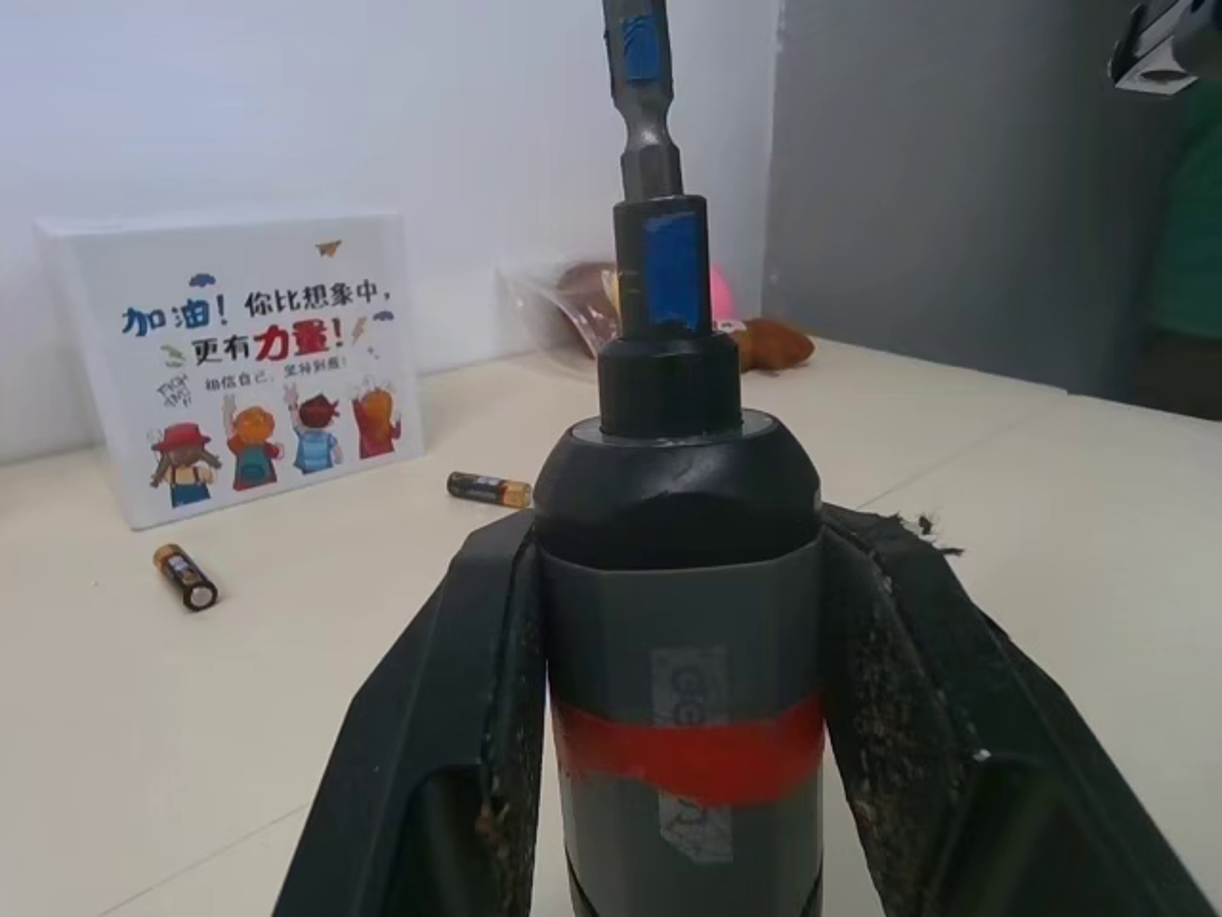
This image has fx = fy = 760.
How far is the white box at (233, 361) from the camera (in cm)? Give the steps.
Physical span ≈ 16.6 cm
Opposite edges: (89, 375), (408, 345)
Span in pixels = √((408 - 89)² + (375 - 345)²) = 320 px
Distance from the camera = focal length · physical span / span in pixels = 760 · 16.6 / 320 = 39.4 cm
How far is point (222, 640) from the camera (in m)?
0.311
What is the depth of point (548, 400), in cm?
59.8
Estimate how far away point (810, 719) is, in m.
0.085
